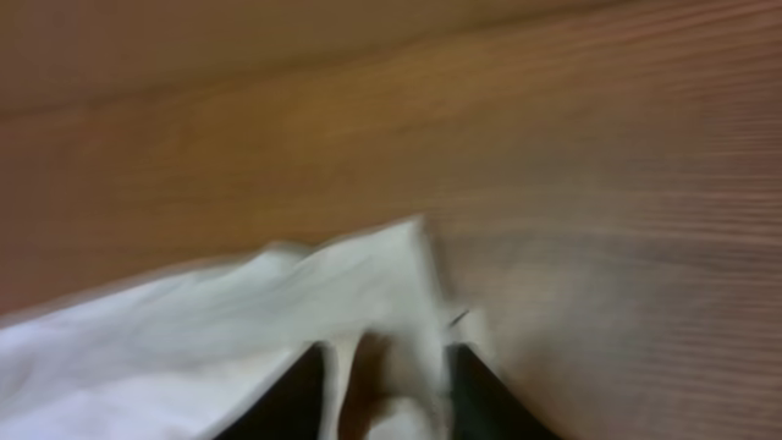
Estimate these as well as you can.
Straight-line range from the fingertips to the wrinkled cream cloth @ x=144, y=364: 26.1 centimetres.
